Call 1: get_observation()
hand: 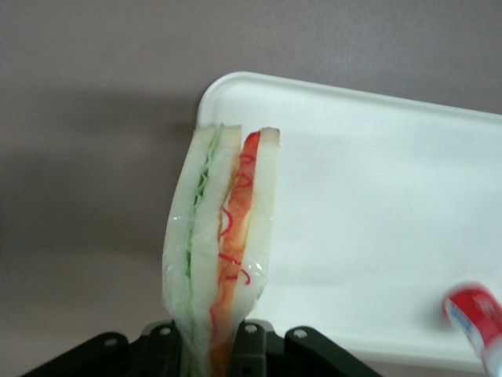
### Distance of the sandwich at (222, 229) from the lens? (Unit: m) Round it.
0.13 m.

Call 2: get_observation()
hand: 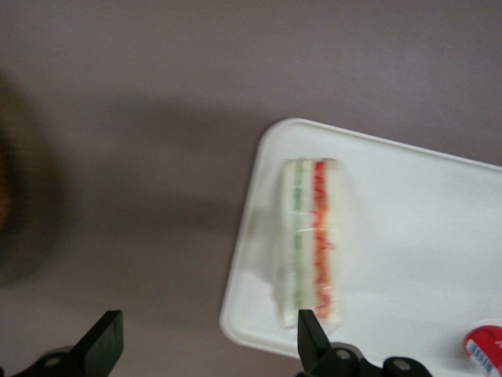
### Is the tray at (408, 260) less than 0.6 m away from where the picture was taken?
Yes.

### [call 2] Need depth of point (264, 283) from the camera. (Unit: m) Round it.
0.34 m.

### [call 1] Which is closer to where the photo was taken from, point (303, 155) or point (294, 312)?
Point (303, 155).

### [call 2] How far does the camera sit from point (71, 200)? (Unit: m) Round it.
0.33 m.

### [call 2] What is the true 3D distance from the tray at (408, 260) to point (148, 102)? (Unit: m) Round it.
0.31 m.

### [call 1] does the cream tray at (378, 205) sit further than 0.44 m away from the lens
No.

